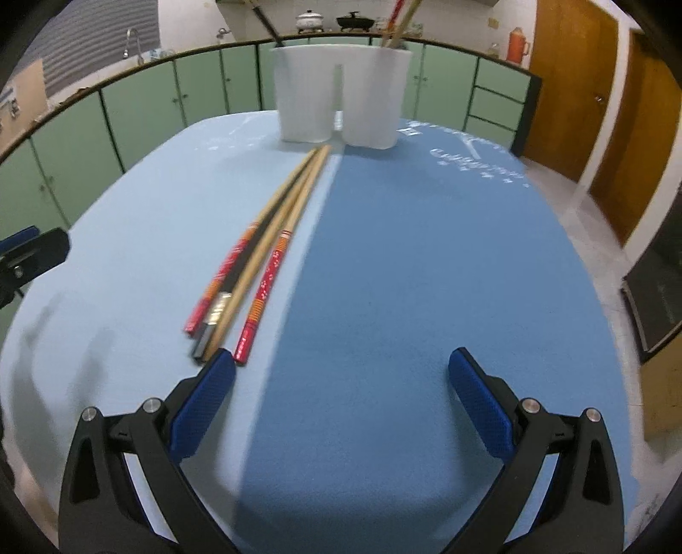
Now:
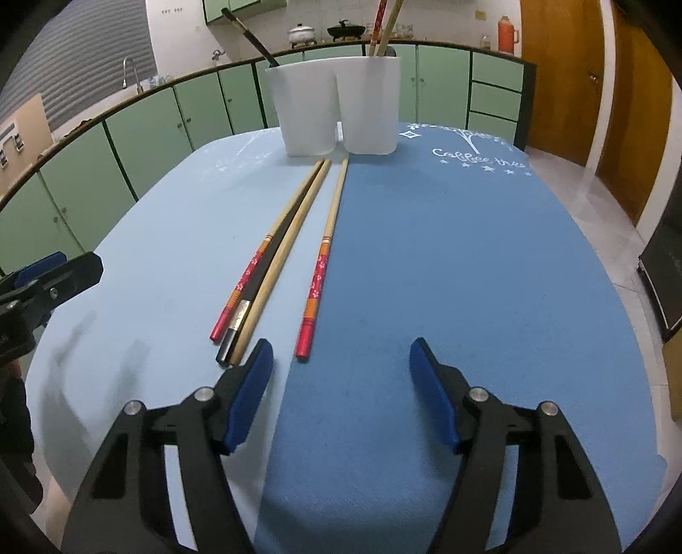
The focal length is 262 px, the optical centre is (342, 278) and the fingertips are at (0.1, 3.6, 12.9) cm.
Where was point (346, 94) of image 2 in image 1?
[351, 83]
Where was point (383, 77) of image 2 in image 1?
[392, 70]
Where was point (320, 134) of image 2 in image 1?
[318, 121]
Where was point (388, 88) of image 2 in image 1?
[395, 82]
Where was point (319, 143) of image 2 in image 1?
[316, 131]
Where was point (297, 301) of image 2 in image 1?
[281, 297]
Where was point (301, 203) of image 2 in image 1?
[292, 190]
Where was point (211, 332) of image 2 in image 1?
[184, 324]
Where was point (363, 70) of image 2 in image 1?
[372, 61]
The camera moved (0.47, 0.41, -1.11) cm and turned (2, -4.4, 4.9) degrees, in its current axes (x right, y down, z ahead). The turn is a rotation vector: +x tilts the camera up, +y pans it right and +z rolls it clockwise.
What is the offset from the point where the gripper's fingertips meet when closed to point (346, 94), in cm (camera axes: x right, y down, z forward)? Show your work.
Same point in image 1: (351, 83)
Lens distortion: too large to triangulate
Depth ≈ 23.5 cm
Right of the camera ≈ 0.5 cm
Down from the camera ≈ -20.1 cm
From the fingertips = (right, down, depth) - fingertips = (0.5, -20.1, 23.5) - (0.1, 3.6, 12.9) = (0.4, -23.7, 10.6) cm
Between the fingers? no
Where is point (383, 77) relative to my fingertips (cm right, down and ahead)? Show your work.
Same point in image 1: (392, 70)
Lens distortion: too large to triangulate
Depth ≈ 21.2 cm
Right of the camera ≈ 4.4 cm
Down from the camera ≈ -21.1 cm
From the fingertips = (right, down, depth) - fingertips = (4.4, -21.1, 21.2) - (0.1, 3.6, 12.9) = (4.3, -24.7, 8.3) cm
Between the fingers? no
